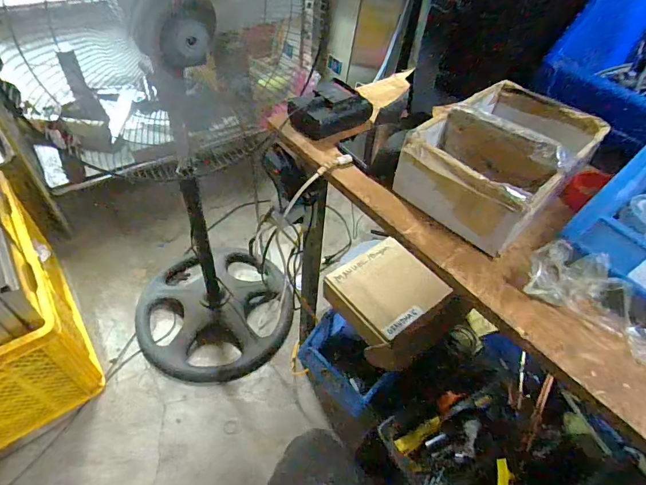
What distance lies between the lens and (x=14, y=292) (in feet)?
2.587

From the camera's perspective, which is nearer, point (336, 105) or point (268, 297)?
point (336, 105)

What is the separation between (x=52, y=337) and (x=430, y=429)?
848 mm

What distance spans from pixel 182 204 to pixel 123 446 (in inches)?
34.16

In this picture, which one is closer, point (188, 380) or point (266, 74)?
point (188, 380)

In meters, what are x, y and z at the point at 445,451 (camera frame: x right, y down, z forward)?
(0.254, 0.432, 0.816)

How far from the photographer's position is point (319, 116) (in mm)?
524

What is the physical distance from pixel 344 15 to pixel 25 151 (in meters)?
1.498

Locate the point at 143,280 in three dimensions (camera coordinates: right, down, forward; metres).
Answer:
(-0.621, 0.130, 1.365)

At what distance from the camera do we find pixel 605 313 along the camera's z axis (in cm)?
37.0

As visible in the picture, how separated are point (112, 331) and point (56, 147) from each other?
0.695 metres

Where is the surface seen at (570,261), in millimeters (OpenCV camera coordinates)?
(241, 19, 384)

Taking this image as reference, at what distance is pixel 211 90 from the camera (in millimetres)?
1606

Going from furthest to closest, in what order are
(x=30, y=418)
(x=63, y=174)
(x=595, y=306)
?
(x=63, y=174)
(x=30, y=418)
(x=595, y=306)

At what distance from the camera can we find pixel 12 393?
918 millimetres

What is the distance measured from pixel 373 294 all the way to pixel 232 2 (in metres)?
1.248

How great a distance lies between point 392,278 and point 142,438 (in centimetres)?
80.3

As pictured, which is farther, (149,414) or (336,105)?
(149,414)

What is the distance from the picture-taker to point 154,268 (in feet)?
4.513

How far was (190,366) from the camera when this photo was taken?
1.186m

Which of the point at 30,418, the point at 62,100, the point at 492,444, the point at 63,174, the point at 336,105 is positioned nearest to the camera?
the point at 336,105

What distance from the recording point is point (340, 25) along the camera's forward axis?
6.479 ft

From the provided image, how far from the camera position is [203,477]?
3.310ft
